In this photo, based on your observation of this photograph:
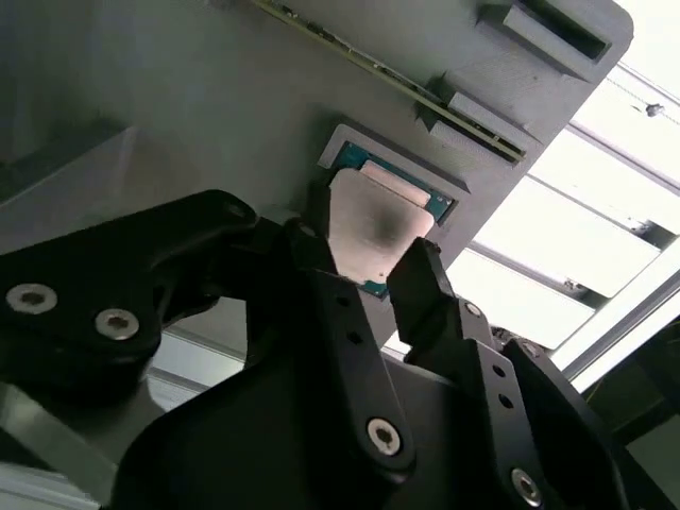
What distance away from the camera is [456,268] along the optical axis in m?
0.198

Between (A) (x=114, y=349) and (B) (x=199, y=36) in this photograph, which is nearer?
(A) (x=114, y=349)

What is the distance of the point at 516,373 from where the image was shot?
11.1 centimetres

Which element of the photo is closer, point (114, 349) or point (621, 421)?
point (114, 349)

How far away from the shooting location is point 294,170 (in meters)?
0.170

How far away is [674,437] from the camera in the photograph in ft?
4.581

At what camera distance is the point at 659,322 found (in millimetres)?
209

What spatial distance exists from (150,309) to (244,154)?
4.21 inches

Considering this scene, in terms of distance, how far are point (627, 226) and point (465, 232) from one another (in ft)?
0.246

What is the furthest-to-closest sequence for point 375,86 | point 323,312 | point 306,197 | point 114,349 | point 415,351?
1. point 306,197
2. point 375,86
3. point 415,351
4. point 323,312
5. point 114,349

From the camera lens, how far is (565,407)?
0.320ft

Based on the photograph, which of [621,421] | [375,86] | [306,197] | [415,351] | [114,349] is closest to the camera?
[114,349]

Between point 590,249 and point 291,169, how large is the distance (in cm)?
14.0

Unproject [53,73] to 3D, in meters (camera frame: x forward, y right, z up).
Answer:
(0.153, -0.105, 0.066)

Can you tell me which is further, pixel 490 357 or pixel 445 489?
pixel 490 357

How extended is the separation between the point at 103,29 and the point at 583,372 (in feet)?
0.900

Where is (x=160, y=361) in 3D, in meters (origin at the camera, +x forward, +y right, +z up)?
(0.241, -0.102, -0.063)

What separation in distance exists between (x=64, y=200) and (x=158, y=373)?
0.145 m

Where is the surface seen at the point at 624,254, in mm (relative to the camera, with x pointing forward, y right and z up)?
(192, 132, -1)

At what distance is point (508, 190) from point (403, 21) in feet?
0.251

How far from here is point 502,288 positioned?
20.4 cm

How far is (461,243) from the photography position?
0.183 m

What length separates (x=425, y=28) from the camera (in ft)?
0.463
